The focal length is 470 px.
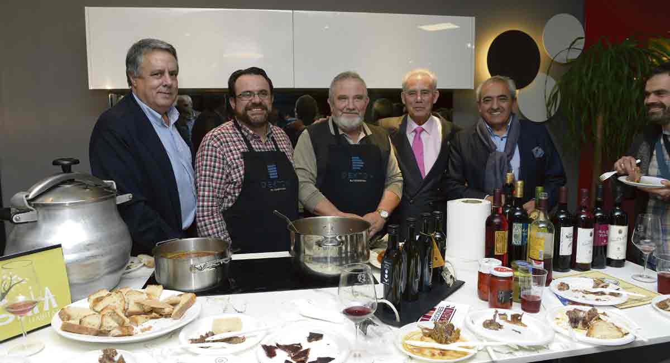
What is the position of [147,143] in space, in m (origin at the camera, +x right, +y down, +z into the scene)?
(-0.86, -0.18, 2.13)

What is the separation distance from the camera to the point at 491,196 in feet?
7.78

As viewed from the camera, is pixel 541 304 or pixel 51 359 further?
pixel 541 304

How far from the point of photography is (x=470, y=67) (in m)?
3.65

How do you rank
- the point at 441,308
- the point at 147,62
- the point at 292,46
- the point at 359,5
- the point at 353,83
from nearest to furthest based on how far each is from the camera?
1. the point at 441,308
2. the point at 147,62
3. the point at 353,83
4. the point at 292,46
5. the point at 359,5

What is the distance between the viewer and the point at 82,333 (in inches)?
47.5

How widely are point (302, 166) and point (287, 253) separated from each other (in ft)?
2.42

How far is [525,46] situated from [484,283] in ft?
10.8

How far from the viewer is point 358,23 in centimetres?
338

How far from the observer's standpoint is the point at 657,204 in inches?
95.1

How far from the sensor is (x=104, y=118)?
2.10 metres

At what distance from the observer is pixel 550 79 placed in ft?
13.8

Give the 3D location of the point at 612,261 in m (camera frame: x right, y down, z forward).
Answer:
(1.07, 0.31, 1.79)

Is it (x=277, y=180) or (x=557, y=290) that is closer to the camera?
(x=557, y=290)

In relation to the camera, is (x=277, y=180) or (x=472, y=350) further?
(x=277, y=180)

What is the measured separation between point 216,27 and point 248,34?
0.21m

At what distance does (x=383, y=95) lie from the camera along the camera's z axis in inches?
151

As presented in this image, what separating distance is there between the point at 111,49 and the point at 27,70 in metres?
0.84

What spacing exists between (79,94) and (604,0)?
14.6 ft

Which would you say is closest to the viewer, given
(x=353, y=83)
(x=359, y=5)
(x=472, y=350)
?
(x=472, y=350)

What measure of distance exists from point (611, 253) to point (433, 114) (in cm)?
195

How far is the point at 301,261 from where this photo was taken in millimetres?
1559

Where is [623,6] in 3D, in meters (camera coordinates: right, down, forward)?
(2.51, -1.52, 4.05)
